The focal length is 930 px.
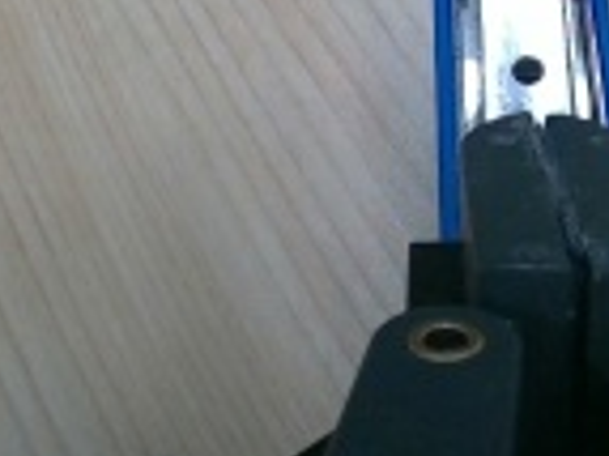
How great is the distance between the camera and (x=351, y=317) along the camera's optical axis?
149 millimetres

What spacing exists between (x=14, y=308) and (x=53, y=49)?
53mm

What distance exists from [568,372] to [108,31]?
13.1 centimetres

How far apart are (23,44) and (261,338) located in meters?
0.08

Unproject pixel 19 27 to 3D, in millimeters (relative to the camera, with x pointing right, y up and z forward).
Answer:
(-54, 39, 189)

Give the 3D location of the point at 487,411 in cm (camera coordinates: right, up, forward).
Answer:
(1.3, -1.3, 6.3)

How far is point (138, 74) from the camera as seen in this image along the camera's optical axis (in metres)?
0.18

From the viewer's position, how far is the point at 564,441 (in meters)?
0.08

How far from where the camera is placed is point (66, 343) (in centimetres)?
15.7

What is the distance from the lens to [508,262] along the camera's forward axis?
0.253ft

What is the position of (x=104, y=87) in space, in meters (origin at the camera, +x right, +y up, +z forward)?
(-0.036, 0.026, 0.179)

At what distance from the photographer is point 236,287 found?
0.15 m

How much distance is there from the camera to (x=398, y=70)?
168mm

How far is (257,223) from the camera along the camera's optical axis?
16.0 centimetres

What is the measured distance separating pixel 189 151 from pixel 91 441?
0.166 feet

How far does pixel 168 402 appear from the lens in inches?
5.88

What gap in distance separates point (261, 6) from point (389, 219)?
5.3 cm
